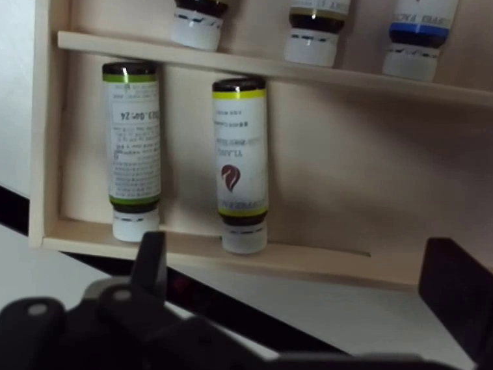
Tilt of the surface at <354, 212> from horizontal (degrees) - 1 deg
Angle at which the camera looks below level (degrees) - 71 deg
